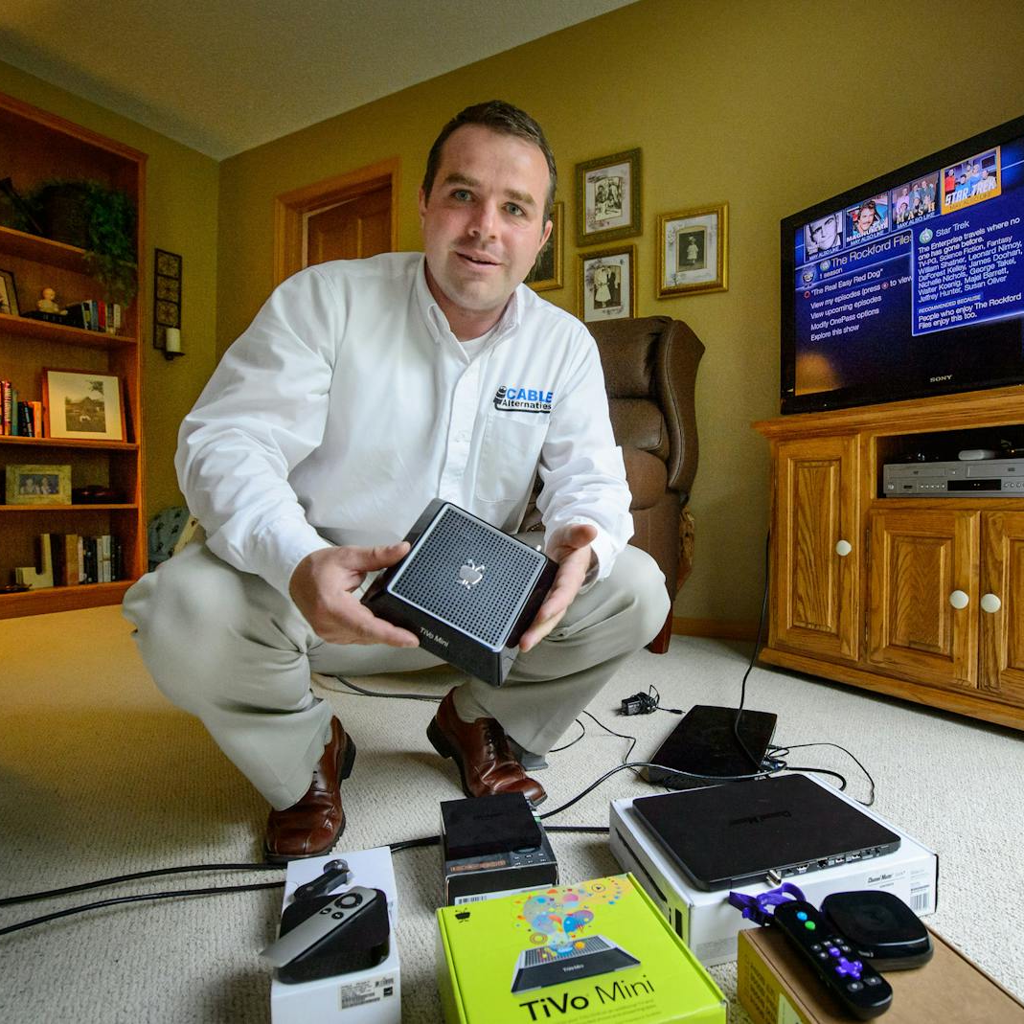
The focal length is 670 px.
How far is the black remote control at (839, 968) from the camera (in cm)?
50.1
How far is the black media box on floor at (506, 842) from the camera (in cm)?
72.7
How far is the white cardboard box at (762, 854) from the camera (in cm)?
67.3
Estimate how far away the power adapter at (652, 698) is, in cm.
146.4
